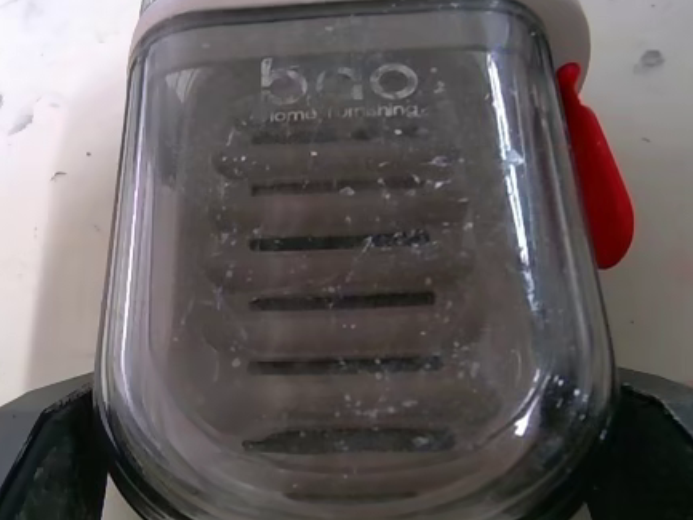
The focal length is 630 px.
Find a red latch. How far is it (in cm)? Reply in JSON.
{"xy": [605, 196], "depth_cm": 9.1}
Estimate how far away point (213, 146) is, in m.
0.088
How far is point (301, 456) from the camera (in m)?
0.074
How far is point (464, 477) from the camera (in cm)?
7.1
